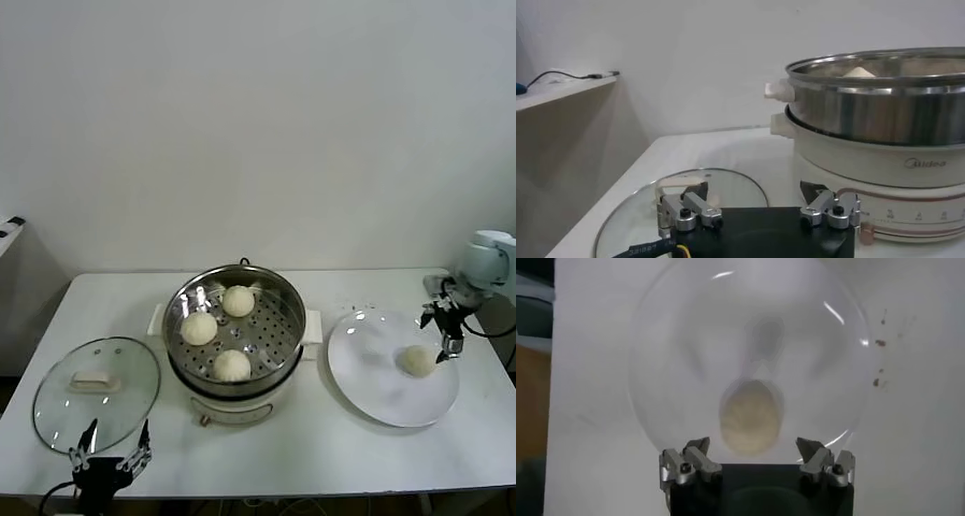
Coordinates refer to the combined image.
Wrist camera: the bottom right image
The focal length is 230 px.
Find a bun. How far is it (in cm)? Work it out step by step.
Position in the image: (749, 416)
Edges: (725, 442), (775, 399)
Span in the image = sqrt((775 - 725)^2 + (442 - 399)^2) = 66 px
True span: about 9.0 cm
Depth = focal length * true span / span in the image = 230 * 9.0 / 66 = 31.4 cm
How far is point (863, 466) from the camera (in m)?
0.328
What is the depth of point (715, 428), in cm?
31.1
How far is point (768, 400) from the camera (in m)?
0.314
